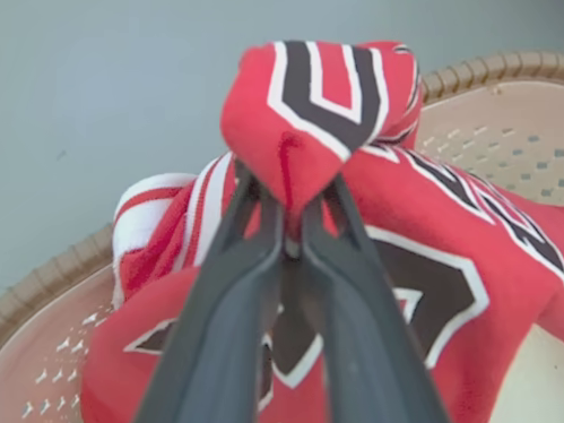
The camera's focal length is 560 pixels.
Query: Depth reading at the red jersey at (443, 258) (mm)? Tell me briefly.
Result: Maybe 112 millimetres.
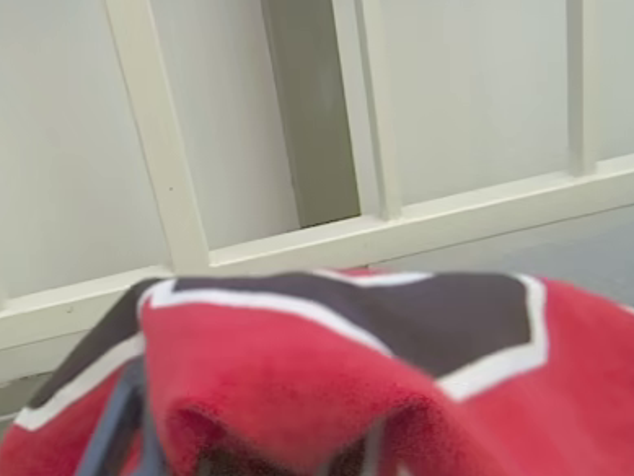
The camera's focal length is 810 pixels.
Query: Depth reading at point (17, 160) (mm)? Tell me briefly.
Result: Maybe 950 millimetres.
